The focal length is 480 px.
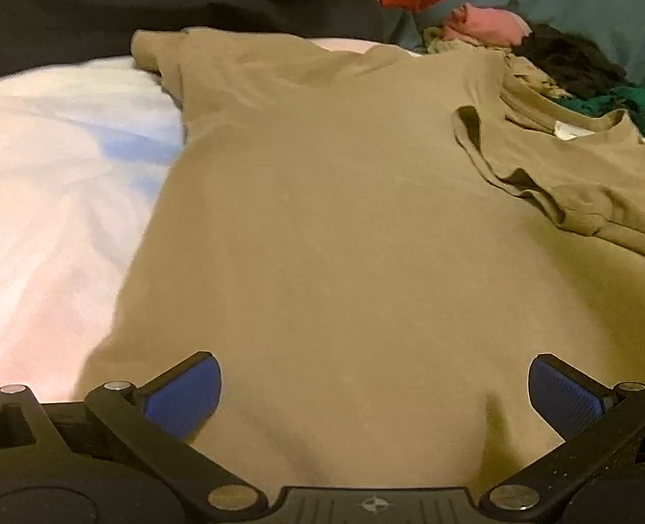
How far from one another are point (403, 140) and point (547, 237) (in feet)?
0.37

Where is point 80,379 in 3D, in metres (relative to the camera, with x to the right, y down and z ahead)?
(-0.078, 0.038, 0.137)

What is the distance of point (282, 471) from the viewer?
0.13m

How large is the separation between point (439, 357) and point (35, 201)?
189 millimetres

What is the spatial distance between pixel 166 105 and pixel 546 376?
0.872ft

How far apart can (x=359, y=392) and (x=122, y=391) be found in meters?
0.08

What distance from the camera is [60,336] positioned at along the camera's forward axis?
147mm

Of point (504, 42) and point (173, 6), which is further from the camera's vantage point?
point (504, 42)

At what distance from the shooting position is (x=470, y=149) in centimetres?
31.4

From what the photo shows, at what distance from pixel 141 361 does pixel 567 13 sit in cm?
155.4

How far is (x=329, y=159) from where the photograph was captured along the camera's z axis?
0.859ft

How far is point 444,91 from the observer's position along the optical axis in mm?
376

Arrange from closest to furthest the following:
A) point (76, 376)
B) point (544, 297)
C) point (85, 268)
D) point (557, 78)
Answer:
point (76, 376) < point (85, 268) < point (544, 297) < point (557, 78)

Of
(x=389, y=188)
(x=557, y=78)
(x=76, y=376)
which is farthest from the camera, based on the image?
(x=557, y=78)

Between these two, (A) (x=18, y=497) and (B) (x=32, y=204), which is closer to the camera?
(A) (x=18, y=497)

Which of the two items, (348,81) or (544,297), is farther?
(348,81)

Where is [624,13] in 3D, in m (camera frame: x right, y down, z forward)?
(0.957, -0.804, 1.161)

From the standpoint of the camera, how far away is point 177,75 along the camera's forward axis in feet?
0.96

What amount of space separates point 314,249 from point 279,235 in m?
0.02

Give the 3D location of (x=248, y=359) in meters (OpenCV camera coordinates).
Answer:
(-0.025, 0.033, 0.158)

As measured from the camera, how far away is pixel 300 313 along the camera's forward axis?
0.18 metres

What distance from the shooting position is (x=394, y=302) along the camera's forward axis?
19.2 cm

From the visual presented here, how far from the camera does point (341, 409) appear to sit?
0.498 ft
